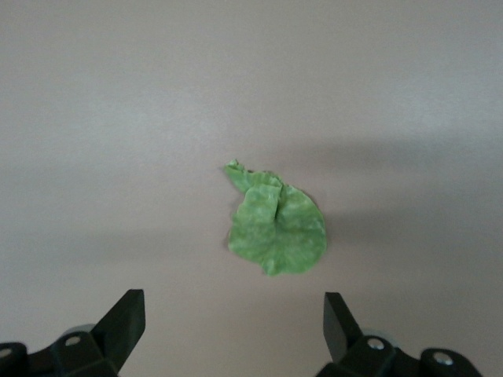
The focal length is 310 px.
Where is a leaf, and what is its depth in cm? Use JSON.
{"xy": [278, 224], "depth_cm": 34.2}
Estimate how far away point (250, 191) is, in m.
0.337
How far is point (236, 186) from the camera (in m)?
0.343
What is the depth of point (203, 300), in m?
0.366
